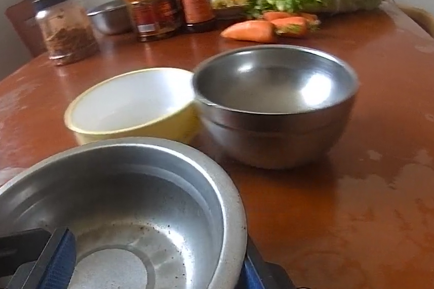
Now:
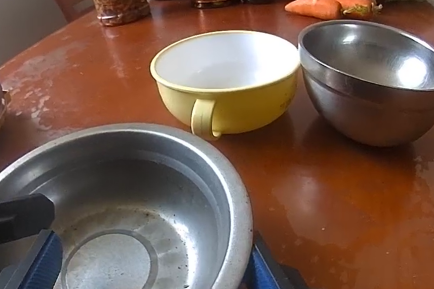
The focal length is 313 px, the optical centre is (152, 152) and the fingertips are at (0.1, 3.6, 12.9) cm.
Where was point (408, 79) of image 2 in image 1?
[312, 97]
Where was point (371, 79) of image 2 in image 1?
[263, 108]
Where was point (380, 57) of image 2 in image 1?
[283, 79]
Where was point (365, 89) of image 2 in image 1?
[256, 121]
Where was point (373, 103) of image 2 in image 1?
[266, 133]
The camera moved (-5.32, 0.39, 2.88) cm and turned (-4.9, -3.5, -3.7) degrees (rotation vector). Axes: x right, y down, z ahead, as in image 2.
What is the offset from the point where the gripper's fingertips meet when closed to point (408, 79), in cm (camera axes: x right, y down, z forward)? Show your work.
In image 1: (312, 97)
Lens distortion: too large to triangulate
Depth by eye ≈ 17.0 cm
Right of the camera ≈ 19.0 cm
Down from the camera ≈ -5.5 cm
Offset = (right, down, depth) − fingertips = (19.0, -5.5, 17.0) − (0.1, 3.6, 12.9) = (18.9, -9.1, 4.1) cm
Is that point where the fingertips would close? no
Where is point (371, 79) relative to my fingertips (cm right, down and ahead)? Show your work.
In image 1: (263, 108)
Lens distortion: too large to triangulate
Depth by eye ≈ 19.2 cm
Right of the camera ≈ 16.7 cm
Down from the camera ≈ -5.6 cm
Offset = (right, down, depth) − fingertips = (16.7, -5.6, 19.2) − (0.1, 3.6, 12.9) = (16.6, -9.2, 6.3) cm
Is that point where the fingertips would close? no
